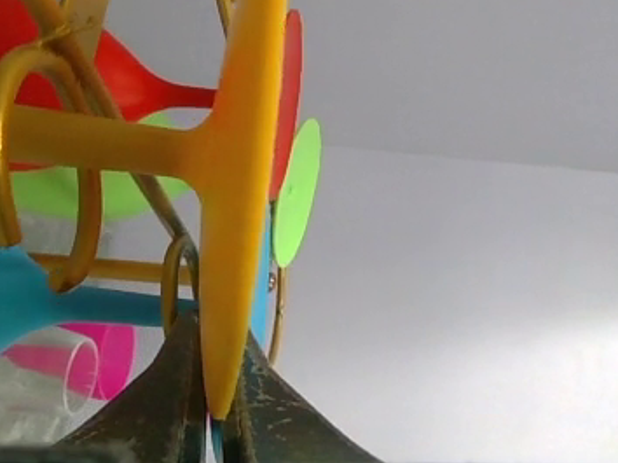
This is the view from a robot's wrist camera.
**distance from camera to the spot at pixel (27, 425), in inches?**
roughly 29.9 in

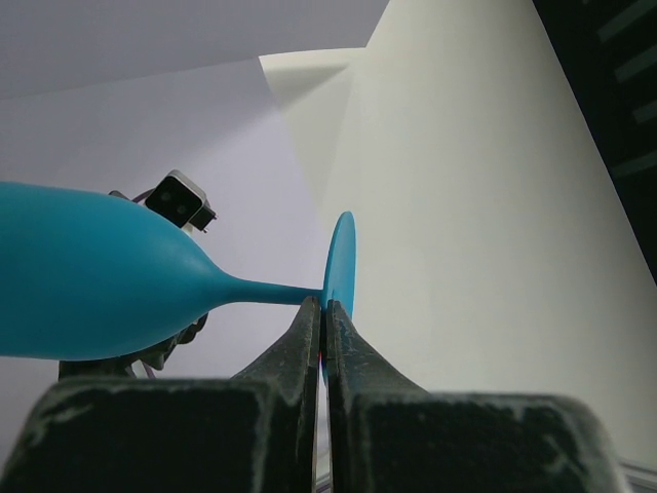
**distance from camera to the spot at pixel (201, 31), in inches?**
roughly 36.1 in

